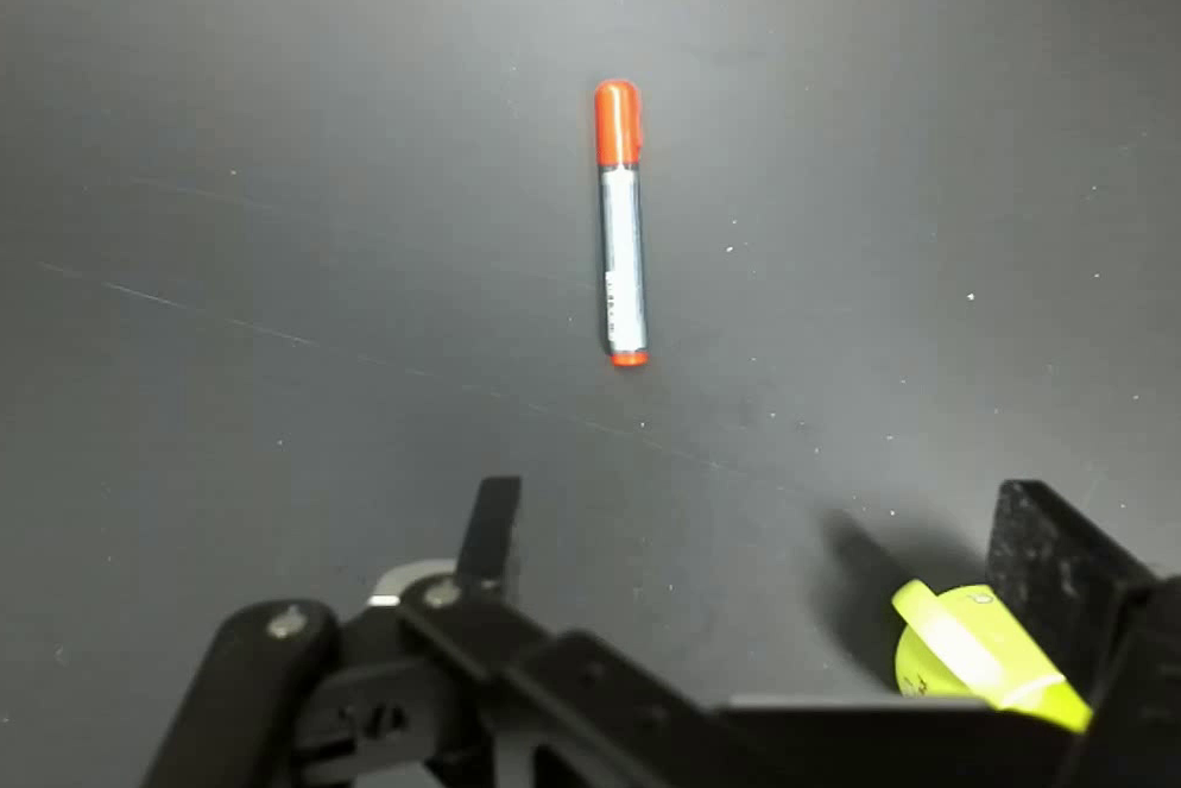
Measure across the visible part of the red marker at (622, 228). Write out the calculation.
Real span ≈ 13.2 cm
Edges: (616, 80), (629, 365)
Apparent span = √((629 − 616)² + (365 − 80)²) = 285 px
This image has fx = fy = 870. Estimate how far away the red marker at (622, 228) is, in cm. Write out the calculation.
Depth = focal length × real span ÷ apparent span = 870 × 13.2 ÷ 285 = 40.3 cm
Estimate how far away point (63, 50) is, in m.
0.406
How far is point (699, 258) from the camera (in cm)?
42.5
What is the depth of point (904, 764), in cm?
8.8
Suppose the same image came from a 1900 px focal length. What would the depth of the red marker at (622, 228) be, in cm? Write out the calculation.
Depth = focal length × real span ÷ apparent span = 1900 × 13.2 ÷ 285 = 88.0 cm
